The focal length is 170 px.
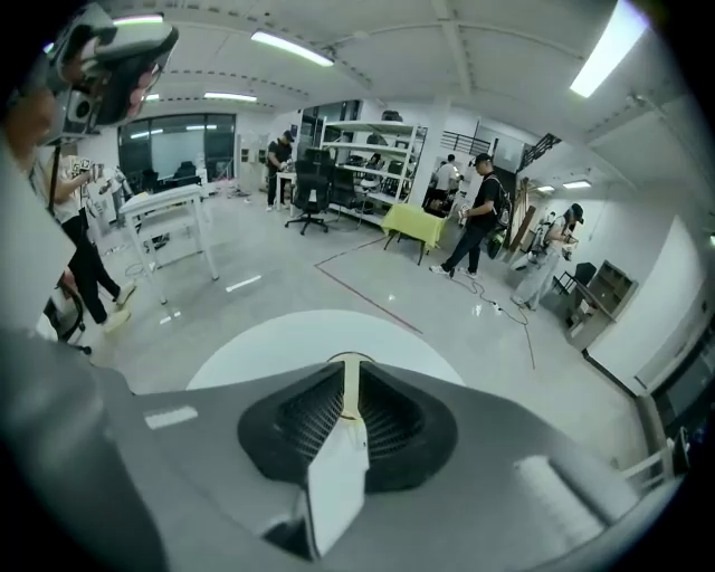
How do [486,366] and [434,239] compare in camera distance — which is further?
[434,239]

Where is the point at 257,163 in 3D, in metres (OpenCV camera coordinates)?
(-3.337, -4.074, 4.656)

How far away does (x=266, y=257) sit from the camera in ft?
6.235

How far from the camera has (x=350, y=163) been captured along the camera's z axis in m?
3.105

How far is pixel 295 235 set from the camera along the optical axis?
2504 millimetres

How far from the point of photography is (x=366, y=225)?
3394 millimetres

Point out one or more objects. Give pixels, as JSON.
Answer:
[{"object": "white spoon", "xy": [335, 469]}]

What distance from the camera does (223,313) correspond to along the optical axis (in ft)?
3.870

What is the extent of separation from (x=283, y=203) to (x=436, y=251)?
358.7cm

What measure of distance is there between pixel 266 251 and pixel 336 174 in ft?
5.195

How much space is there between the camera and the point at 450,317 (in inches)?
62.34

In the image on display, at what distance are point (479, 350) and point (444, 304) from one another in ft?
2.018

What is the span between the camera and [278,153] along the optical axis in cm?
272.4

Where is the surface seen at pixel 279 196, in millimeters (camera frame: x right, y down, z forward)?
(-1597, -1839, 3230)

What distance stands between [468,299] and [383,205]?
9.458 ft

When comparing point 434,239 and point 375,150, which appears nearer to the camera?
point 434,239

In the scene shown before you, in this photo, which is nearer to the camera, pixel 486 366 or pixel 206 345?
pixel 206 345

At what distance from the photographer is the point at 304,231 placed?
2501 mm
